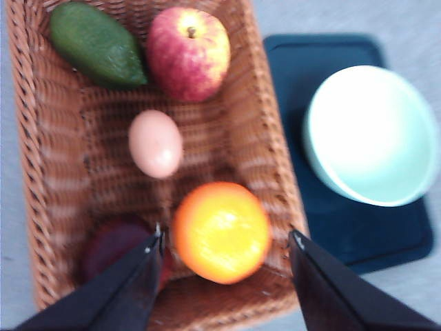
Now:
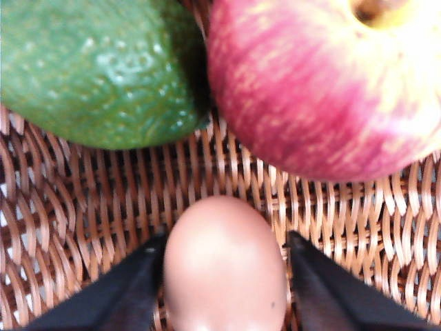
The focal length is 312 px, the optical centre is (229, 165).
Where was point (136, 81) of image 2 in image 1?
[126, 55]
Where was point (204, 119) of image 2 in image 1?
[147, 79]
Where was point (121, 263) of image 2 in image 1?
on the gripper
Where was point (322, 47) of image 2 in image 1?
[176, 37]
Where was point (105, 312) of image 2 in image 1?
on the gripper
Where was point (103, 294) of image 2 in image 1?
on the gripper
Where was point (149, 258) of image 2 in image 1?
on the gripper
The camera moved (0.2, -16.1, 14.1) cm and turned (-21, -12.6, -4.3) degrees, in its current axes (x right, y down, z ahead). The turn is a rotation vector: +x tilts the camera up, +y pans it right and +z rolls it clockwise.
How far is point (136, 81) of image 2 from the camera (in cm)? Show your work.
In image 1: (126, 55)
Lens distortion: small
Without the rotation = (126, 55) rotated by (21, 12.6, 4.3) degrees = (198, -97)
Shift in y = -97 - 81 = -178 px
Pixels from centre = -97 - 165 = -262 px
Depth = (focal length × move down - pixels from centre × move ahead) / shift = (312 × (-16.1) - (-262) × 14.1) / (-178) = (-5023.2 - (-3694.2)) / (-178) = -1329 / (-178) = 7.5 cm
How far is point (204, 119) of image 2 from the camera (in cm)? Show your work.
In image 1: (147, 79)
Lens distortion: small
Without the rotation = (147, 79) rotated by (21, 12.6, 4.3) degrees = (222, -64)
Shift in y = -64 - 119 = -183 px
Pixels from centre = -64 - 165 = -229 px
Depth = (focal length × move down - pixels from centre × move ahead) / shift = (312 × (-16.1) - (-229) × 14.1) / (-183) = (-5023.2 - (-3228.9)) / (-183) = -1794.3 / (-183) = 9.8 cm
